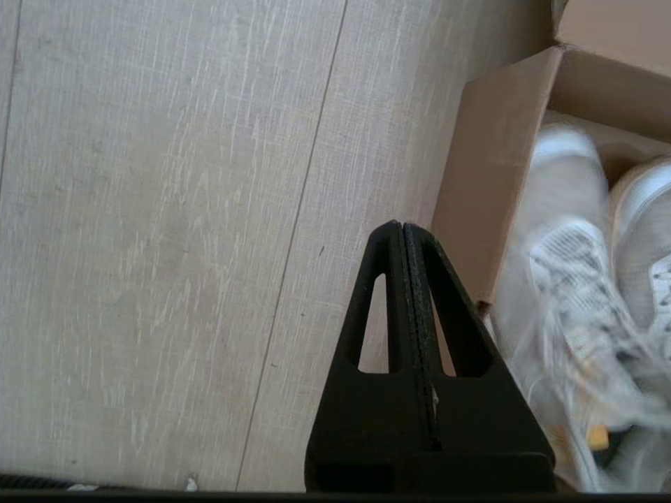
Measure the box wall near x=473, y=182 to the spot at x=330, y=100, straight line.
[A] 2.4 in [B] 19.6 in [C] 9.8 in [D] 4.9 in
D

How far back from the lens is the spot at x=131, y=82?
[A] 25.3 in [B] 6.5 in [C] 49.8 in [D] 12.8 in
D

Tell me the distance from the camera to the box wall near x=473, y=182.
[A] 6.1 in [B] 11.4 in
B

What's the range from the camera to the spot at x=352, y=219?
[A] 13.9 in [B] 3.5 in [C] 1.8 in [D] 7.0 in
A

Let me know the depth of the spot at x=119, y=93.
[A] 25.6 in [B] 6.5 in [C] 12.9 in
C

